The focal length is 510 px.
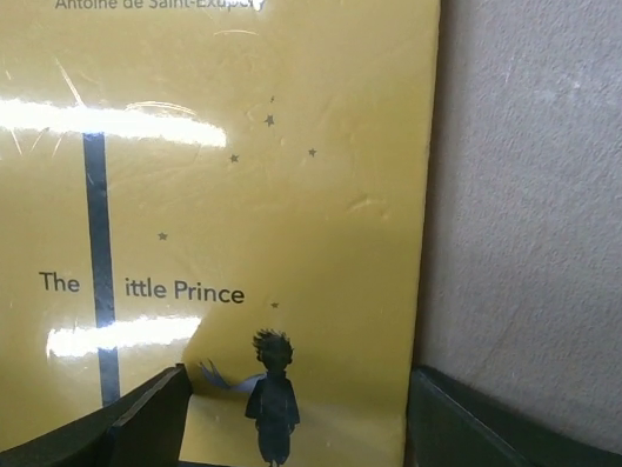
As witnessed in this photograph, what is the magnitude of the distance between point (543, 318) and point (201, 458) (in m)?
0.105

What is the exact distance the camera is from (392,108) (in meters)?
0.121

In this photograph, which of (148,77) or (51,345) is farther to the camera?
(51,345)

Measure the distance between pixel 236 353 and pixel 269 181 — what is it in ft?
0.161

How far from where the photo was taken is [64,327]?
0.151 metres

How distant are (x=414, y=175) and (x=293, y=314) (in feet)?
0.158

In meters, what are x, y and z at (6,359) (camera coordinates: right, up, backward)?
(-0.096, -0.040, -0.158)

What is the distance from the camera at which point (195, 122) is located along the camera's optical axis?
131mm

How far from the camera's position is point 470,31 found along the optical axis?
0.126 metres

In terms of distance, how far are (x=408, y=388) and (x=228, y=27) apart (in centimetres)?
10.3

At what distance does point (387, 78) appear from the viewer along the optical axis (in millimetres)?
120

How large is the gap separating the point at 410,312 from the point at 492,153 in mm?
44

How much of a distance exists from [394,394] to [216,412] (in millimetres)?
52

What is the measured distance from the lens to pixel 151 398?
0.360ft

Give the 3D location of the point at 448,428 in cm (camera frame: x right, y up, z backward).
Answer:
(2.9, -4.1, -10.5)

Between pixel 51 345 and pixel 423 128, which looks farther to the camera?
pixel 51 345

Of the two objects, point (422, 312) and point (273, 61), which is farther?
point (422, 312)

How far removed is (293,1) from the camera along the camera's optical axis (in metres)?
0.120

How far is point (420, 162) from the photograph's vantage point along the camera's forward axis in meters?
0.123

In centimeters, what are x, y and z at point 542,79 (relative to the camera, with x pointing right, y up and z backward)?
(5.1, 3.4, -11.3)

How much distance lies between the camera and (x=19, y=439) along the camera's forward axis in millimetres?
162
